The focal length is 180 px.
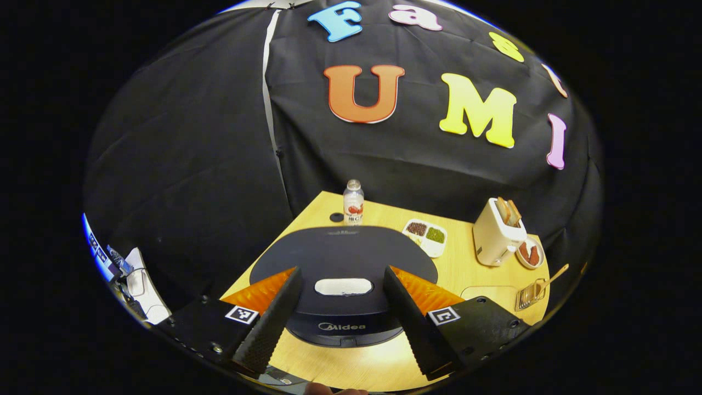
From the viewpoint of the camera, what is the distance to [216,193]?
0.595 meters

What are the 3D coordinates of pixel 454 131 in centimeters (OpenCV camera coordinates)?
(39.2, -29.2, 52.2)

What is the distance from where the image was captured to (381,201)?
2.491 feet

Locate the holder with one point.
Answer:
[528, 296]

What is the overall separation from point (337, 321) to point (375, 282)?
57mm

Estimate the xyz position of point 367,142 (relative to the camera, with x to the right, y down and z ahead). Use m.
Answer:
(0.070, -0.264, 0.668)

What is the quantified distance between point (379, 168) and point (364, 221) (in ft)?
0.831

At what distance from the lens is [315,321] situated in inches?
4.37

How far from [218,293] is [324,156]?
102.6 cm

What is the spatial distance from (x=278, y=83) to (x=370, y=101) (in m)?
0.456

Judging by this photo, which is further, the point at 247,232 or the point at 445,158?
the point at 247,232

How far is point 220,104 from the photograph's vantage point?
458 mm

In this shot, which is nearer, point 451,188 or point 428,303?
point 428,303

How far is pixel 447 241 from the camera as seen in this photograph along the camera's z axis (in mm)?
509

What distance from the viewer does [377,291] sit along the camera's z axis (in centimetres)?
13.6

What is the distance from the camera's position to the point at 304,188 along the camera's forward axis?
0.912m

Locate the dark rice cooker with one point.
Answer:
[343,263]

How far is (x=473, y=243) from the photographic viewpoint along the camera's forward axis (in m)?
0.489

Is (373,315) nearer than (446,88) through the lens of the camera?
Yes
